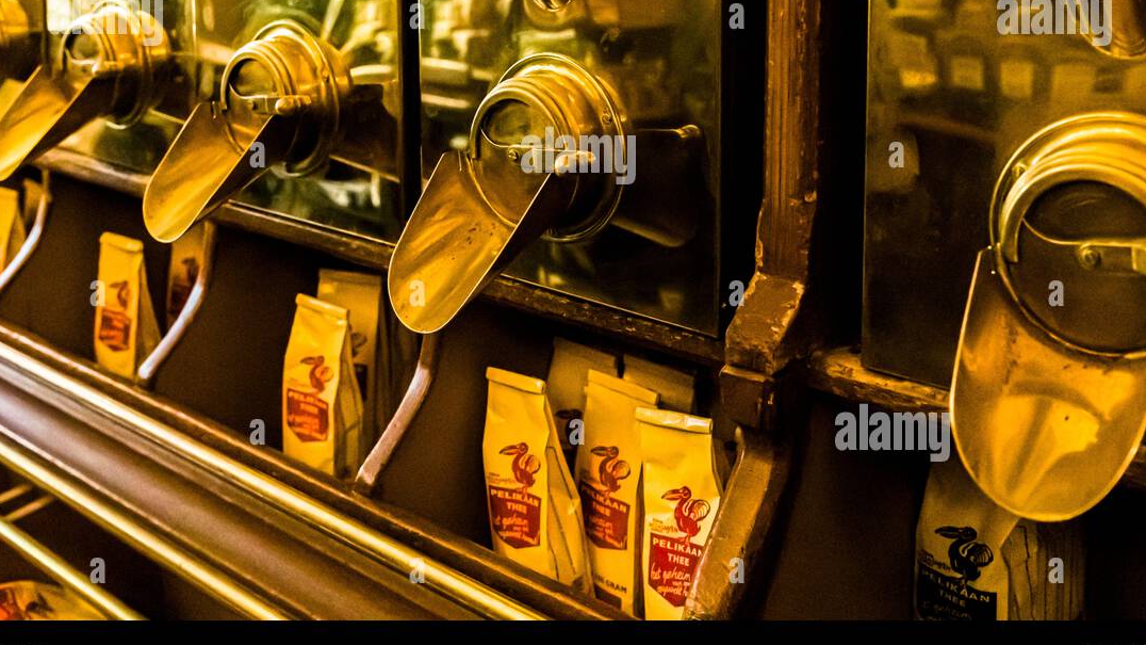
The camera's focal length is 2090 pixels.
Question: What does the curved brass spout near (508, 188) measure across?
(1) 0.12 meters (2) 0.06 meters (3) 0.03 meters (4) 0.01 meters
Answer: (1) 0.12 meters

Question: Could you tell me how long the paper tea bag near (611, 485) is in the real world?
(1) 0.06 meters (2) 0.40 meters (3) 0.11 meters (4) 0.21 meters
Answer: (4) 0.21 meters

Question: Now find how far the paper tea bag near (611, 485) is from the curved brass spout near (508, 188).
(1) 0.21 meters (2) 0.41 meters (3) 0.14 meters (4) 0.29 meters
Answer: (4) 0.29 meters

